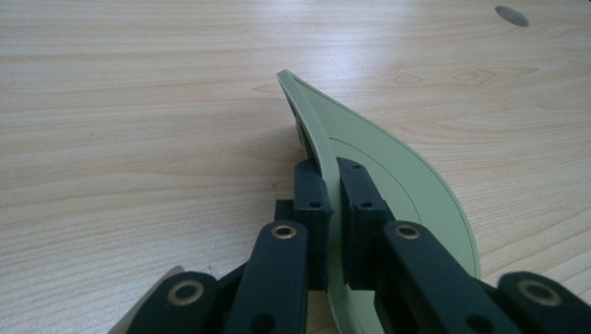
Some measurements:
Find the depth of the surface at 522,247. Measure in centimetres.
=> roughly 19.3 cm
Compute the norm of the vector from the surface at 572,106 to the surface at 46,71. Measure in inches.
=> roughly 17.9 in
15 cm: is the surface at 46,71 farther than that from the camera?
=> yes
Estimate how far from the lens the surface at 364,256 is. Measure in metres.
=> roughly 0.080 m
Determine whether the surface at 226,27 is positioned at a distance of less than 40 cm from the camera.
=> yes
